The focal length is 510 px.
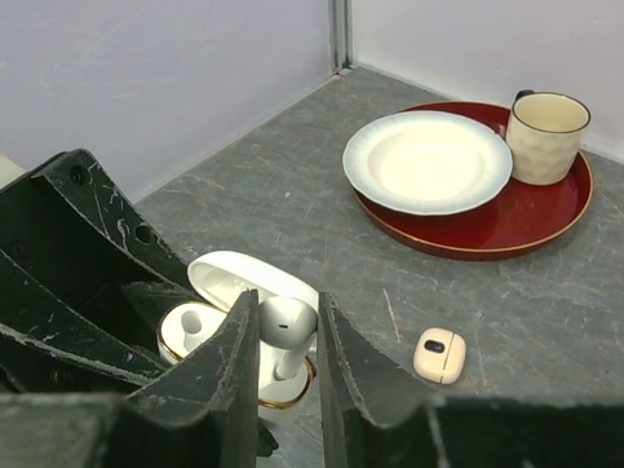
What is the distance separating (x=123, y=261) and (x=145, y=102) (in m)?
0.58

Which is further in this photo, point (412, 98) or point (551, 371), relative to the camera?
point (412, 98)

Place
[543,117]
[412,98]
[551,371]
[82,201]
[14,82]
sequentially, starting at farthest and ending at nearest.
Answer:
[412,98] → [543,117] → [14,82] → [551,371] → [82,201]

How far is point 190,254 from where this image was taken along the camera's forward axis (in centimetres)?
61.7

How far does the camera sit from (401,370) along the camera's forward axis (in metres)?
0.09

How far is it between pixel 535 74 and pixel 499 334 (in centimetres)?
41.8

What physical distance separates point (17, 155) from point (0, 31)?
147 millimetres

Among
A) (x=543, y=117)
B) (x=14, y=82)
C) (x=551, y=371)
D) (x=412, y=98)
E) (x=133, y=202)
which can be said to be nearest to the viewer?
(x=551, y=371)

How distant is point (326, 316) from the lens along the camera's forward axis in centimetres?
12.1

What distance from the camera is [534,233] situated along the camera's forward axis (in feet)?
1.95

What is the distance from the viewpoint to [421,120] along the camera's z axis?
0.70 meters

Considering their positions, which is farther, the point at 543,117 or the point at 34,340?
the point at 543,117

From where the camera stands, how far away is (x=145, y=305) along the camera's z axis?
200 mm

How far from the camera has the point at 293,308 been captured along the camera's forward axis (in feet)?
0.46

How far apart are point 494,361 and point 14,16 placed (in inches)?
24.56

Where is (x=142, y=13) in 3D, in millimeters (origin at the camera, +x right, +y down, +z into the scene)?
(-221, -288, 649)

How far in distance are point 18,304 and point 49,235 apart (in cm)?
3.5

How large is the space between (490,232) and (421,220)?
3.15 inches

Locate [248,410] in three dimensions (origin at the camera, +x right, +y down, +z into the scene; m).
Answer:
(-0.009, 0.024, 0.069)

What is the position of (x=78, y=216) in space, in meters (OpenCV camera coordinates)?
(-0.085, -0.006, 0.181)

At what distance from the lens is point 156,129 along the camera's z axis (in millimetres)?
747

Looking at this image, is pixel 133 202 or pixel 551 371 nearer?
pixel 551 371

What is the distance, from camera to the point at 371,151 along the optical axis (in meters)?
0.68
